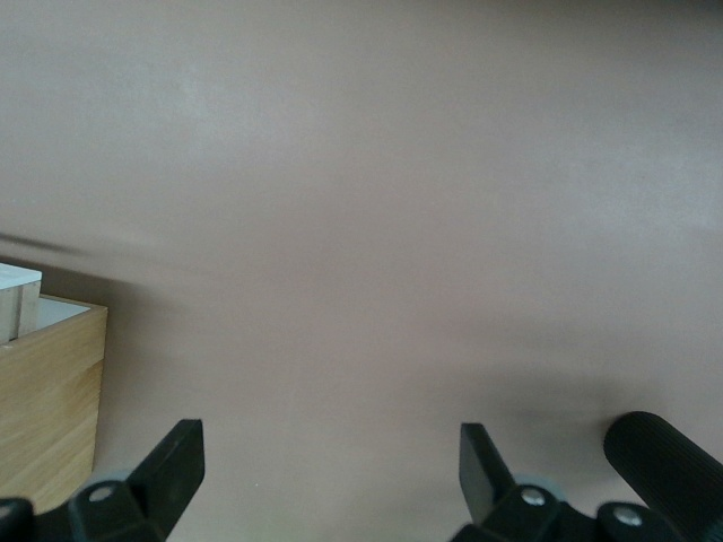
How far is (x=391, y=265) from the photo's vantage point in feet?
1.860

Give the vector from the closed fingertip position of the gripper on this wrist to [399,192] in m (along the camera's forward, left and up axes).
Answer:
(0.385, -0.055, 0.160)

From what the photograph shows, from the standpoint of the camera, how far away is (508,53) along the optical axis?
1.690ft

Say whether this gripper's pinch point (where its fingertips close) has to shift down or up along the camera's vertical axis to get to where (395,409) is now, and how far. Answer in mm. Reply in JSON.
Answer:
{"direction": "down", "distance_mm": 130}

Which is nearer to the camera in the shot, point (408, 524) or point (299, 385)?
point (299, 385)

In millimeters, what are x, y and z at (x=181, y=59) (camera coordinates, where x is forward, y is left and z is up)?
(523, 221, 258)

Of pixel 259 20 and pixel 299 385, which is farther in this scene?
pixel 299 385

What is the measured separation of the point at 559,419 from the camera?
60.4 centimetres

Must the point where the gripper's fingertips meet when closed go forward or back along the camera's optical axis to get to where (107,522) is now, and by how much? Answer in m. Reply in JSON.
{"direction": "back", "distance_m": 0.068}

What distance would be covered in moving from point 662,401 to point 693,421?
0.055 meters

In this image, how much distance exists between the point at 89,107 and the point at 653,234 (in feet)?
2.382

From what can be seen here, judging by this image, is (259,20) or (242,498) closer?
(259,20)

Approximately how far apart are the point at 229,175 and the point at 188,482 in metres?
0.466

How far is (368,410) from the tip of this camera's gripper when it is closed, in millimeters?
462

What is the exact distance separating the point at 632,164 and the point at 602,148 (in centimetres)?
4.3

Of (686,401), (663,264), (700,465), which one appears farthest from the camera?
(686,401)

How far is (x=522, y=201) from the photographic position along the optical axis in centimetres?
54.8

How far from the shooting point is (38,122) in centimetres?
54.1

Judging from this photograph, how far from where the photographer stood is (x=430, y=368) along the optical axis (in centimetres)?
59.3

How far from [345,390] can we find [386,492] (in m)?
0.171

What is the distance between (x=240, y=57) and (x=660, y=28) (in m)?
0.496

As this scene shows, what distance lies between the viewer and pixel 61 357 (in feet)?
1.652

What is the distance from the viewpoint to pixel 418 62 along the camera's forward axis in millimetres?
519

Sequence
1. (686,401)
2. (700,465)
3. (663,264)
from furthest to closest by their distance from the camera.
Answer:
(686,401)
(663,264)
(700,465)

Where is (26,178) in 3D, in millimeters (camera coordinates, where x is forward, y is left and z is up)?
(555, 433, 120)

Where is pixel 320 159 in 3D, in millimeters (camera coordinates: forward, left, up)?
(542, 55, 140)

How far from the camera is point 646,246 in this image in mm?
556
